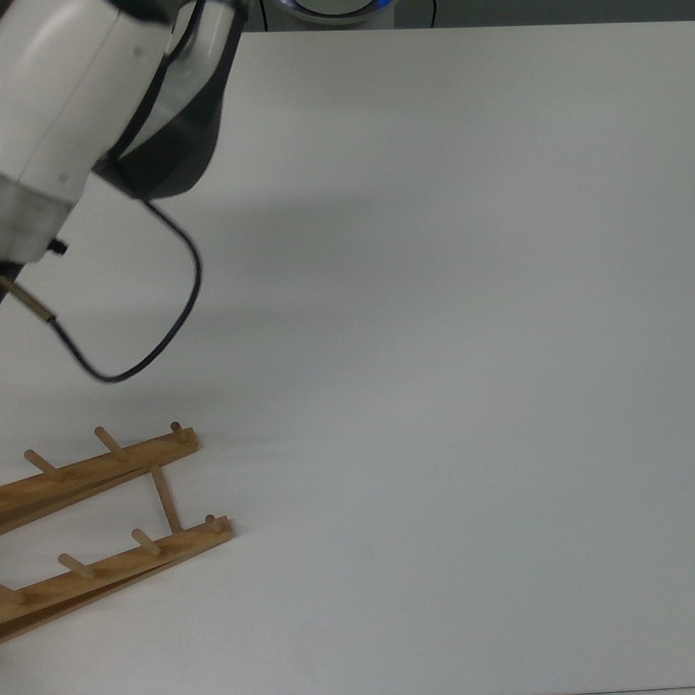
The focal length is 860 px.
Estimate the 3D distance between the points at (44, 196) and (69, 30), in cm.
9.4
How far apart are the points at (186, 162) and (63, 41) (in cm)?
14.9
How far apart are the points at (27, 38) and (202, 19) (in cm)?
17.8
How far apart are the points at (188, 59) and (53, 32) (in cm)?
15.4
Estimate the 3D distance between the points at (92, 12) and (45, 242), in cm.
14.1
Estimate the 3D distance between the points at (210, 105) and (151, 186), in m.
0.07
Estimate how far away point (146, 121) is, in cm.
58.3
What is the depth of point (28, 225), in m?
0.50
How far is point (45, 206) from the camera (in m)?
0.50
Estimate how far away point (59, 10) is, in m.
0.47
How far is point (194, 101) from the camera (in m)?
0.60
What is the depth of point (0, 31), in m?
0.47
